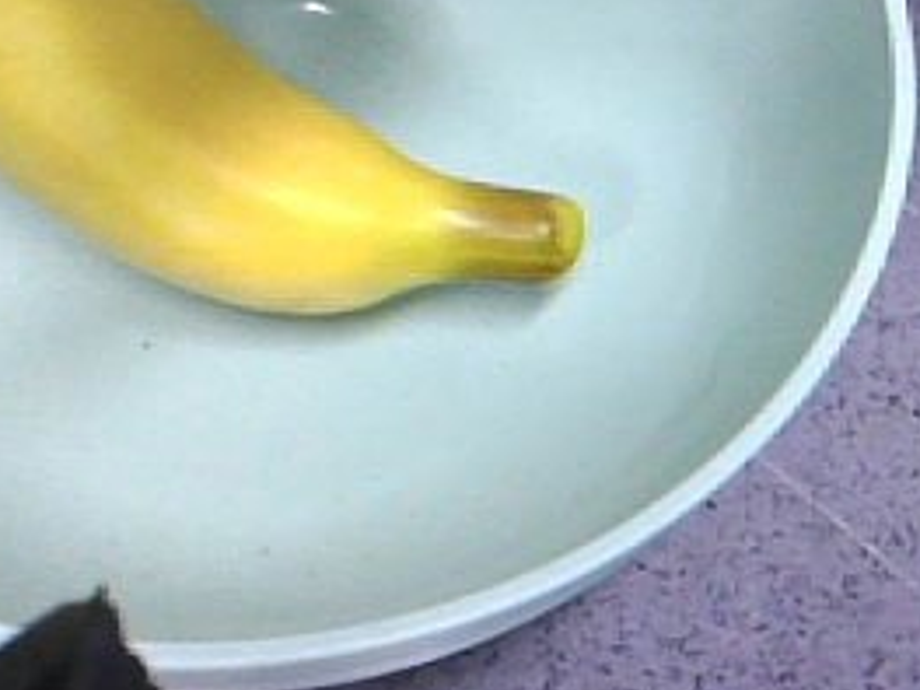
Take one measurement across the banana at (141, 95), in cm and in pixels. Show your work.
Real size ≈ 3.9 cm
Opposite edges: (61, 211), (201, 10)
Size in pixels = sqrt((201 - 61)^2 + (211 - 10)^2) = 245 px
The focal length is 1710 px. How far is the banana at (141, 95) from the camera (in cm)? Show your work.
Depth = focal length * real size / size in pixels = 1710 * 3.9 / 245 = 27.2 cm
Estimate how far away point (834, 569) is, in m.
0.32
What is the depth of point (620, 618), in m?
0.31
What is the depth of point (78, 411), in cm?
29.6
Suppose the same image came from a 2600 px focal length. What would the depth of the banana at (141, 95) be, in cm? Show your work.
Depth = focal length * real size / size in pixels = 2600 * 3.9 / 245 = 41.4 cm
